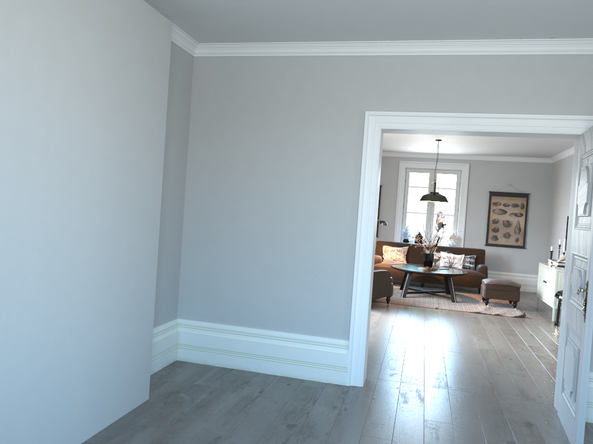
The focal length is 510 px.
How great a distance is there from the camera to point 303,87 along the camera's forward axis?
13.9 feet

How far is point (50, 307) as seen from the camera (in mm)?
2545

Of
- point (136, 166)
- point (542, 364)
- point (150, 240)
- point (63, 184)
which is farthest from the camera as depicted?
point (542, 364)

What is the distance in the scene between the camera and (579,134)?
372 centimetres

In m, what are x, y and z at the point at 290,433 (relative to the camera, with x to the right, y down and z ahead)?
(-0.04, 1.33, 3.18)

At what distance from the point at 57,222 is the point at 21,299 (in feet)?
1.34

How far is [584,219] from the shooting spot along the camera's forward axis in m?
3.46

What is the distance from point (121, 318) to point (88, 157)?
1032mm

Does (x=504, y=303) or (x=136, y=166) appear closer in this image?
(x=136, y=166)

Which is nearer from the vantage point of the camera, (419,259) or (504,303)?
(504,303)

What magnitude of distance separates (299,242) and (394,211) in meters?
7.23

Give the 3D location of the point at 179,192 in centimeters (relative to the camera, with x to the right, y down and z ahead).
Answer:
(-100, -23, 439)

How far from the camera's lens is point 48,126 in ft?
8.02

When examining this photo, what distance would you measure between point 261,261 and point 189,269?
2.19 feet

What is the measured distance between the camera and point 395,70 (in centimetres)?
405

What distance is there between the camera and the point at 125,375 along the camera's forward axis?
3.26m

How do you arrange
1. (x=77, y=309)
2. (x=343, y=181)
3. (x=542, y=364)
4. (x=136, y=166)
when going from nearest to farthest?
(x=77, y=309) < (x=136, y=166) < (x=343, y=181) < (x=542, y=364)

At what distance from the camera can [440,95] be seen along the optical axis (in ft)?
13.0

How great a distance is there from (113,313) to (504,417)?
2.79 metres

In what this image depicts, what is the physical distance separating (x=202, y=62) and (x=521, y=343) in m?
4.67

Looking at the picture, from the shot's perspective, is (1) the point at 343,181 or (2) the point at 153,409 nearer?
(2) the point at 153,409

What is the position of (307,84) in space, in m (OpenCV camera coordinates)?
(0.09, -1.10, 4.22)

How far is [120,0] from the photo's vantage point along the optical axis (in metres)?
2.93
